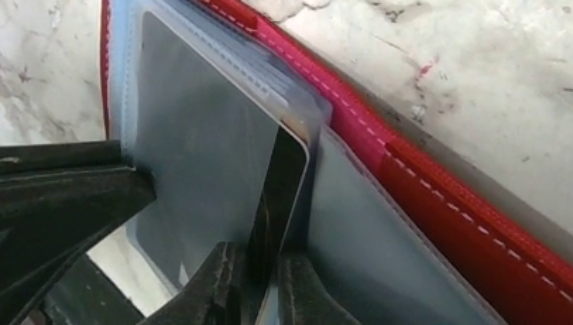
what depth is the surface at [333, 33] at
Tell me briefly.
=> 11.8 centimetres from the camera.
From this vantage point, how far off is the surface at [572, 28]? Tell me briefly.
=> About 8.4 centimetres from the camera.
Camera-to-surface at [242, 67] range? Tell me briefly.
=> Depth: 13.2 centimetres.
How much distance separates the camera from the surface at [443, 129]? Answer in a sentence.
=> It's 10.6 centimetres away.
Tell me the distance between the camera and the surface at [522, 180]. Answer in a sentence.
=> It's roughly 9.7 centimetres from the lens.
Figure out the depth difference between the surface at [205, 123] and the closer surface at [473, 142]
Tell me briefly.
=> By about 4.6 centimetres.
